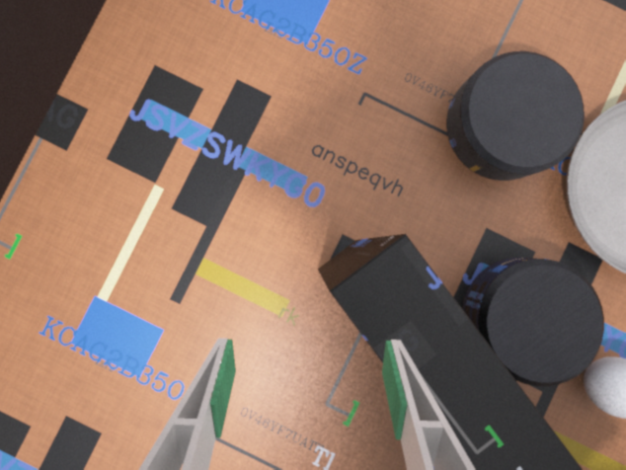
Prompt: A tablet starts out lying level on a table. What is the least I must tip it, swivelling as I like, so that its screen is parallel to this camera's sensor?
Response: 2°

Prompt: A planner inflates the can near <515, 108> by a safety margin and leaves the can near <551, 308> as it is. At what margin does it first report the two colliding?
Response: 0.058 m

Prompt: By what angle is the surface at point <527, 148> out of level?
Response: 0°

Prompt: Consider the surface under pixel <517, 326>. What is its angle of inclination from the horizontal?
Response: 0°

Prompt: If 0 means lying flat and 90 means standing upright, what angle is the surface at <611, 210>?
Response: 0°

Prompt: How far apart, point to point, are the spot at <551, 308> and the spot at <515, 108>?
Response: 0.135 m

